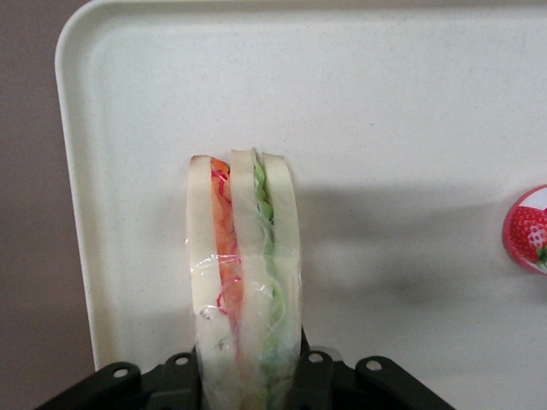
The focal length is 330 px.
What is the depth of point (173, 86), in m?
0.169
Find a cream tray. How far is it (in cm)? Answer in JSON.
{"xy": [411, 112], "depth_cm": 17.0}
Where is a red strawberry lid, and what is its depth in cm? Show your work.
Location: (527, 228)
Endpoints: (524, 195), (524, 267)
Apparent span = 267 − 195 = 72 px
True span ≈ 3.9 cm
Depth = focal length × true span ÷ apparent span = 330 × 3.9 ÷ 72 = 17.9 cm
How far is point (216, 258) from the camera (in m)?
0.124
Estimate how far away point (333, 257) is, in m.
0.185
